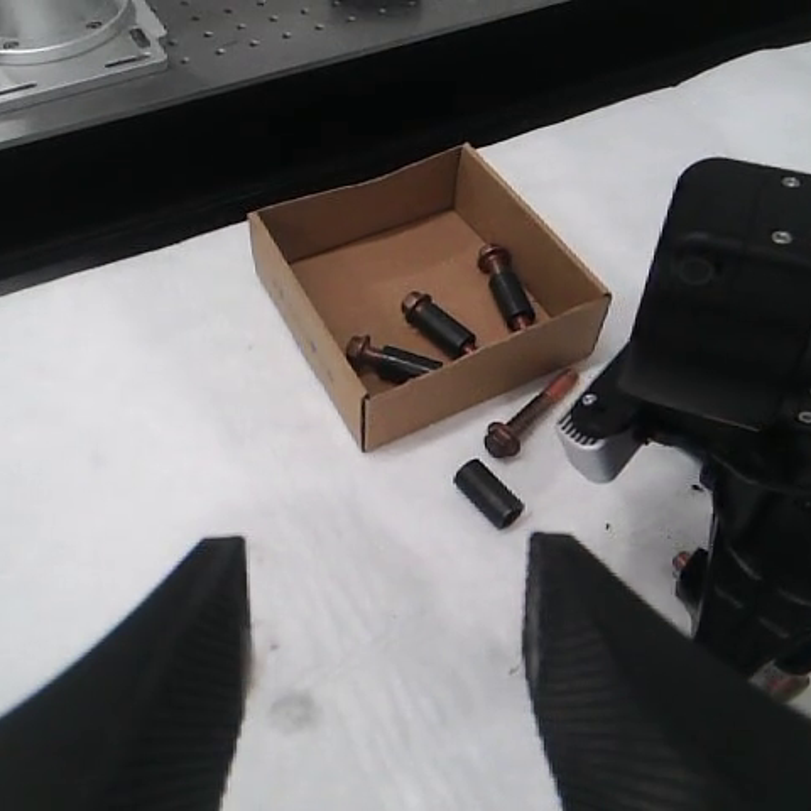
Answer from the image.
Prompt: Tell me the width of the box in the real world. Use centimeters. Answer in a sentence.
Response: The physical width of the box comes out to 15.8 centimeters.

